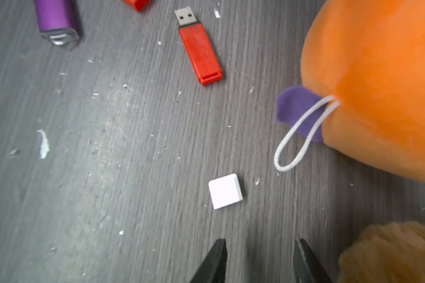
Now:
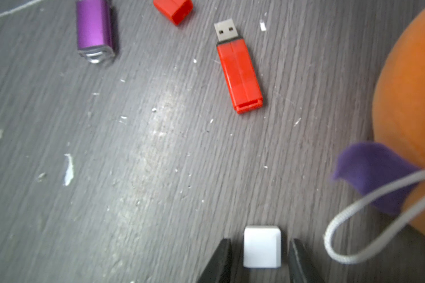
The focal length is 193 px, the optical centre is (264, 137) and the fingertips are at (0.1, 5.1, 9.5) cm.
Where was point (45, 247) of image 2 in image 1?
[27, 215]
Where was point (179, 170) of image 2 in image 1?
[155, 135]
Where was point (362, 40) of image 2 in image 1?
[296, 26]
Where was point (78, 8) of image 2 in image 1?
out of view
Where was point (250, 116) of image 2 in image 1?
[213, 87]
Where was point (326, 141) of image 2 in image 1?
[274, 103]
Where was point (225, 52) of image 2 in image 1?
[186, 34]
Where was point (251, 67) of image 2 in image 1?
[210, 47]
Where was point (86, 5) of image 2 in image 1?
out of view
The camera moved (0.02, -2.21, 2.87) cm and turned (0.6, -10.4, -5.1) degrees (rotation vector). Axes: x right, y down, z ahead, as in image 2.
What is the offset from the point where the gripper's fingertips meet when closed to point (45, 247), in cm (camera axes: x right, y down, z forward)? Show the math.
Match in image 1: (27, 215)
Lens distortion: small
Corrected for the turn = (27, 215) rotated by (-0.6, 10.4, 5.1) degrees = (94, 187)
Parallax in y = 187 − 247 = -60 px
Pixels from centre = 187 − 137 = 50 px
Depth = (focal length × move down − pixels from centre × move ahead) / parallax = (193 × (-2.21) − 50 × 2.87) / (-60) = (-426.53 − 143.5) / (-60) = -570.03 / (-60) = 9.5 cm
Right of the camera ≈ -10.9 cm
Down from the camera ≈ 5.1 cm
Offset = (right, down, depth) − fingertips = (-10.9, 5.1, 9.5) − (0.1, 5.1, 9.5) = (-11.0, 0.0, 0.0) cm
Between the fingers? no
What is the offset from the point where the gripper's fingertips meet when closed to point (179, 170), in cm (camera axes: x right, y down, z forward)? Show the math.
Match in image 1: (155, 135)
Lens distortion: small
Corrected for the turn = (155, 135) rotated by (-0.6, 10.4, 5.1) degrees = (198, 130)
Parallax in y = 130 − 170 = -40 px
Pixels from centre = 130 − 137 = -7 px
Depth = (focal length × move down − pixels from centre × move ahead) / parallax = (193 × (-2.21) − (-7) × 2.87) / (-40) = (-426.53 − (-20.09)) / (-40) = -406.44 / (-40) = 10.2 cm
Right of the camera = (x − centre x) × depth / focal length = (179 − 264) × 10.2 / 193 = -4.5 cm
Down from the camera = (y − centre y) × depth / focal length = (170 − 137) × 10.2 / 193 = 1.7 cm
Offset = (right, down, depth) − fingertips = (-4.5, 1.7, 10.2) − (0.1, 5.1, 9.5) = (-4.6, -3.4, 0.7) cm
Between the fingers? no
